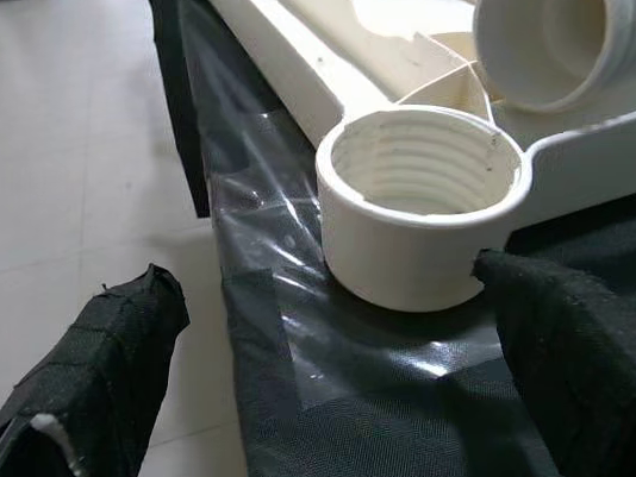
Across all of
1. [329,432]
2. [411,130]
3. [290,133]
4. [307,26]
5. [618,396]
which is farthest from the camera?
[307,26]

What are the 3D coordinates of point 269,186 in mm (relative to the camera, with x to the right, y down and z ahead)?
(-19, -21, 192)

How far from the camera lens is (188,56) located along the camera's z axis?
0.299 metres

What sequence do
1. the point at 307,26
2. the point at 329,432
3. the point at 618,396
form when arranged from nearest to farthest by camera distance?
the point at 618,396
the point at 329,432
the point at 307,26

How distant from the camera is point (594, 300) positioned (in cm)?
7.4

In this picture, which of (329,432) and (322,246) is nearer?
(329,432)

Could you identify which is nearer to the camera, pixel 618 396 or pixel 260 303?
pixel 618 396

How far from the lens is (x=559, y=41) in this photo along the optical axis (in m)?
0.155

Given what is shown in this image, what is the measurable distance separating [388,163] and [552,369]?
9.7cm

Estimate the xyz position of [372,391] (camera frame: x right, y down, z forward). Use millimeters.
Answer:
(14, 39, 122)

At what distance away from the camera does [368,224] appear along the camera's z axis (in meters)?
0.123

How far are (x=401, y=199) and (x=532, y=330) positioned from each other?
0.308ft

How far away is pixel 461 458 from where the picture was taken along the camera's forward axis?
11.0 cm

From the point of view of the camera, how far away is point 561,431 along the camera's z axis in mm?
76

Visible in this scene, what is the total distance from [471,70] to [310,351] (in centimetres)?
11.3

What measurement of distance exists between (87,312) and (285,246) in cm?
9.1

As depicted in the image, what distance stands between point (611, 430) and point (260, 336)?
0.299 ft

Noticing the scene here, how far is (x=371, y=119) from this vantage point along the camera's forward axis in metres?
0.149

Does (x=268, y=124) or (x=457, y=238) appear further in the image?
(x=268, y=124)

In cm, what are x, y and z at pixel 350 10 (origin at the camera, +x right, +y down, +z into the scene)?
(1.8, -12.6, 26.5)

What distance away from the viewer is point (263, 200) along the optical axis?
0.605 feet

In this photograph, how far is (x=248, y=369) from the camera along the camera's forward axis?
131mm
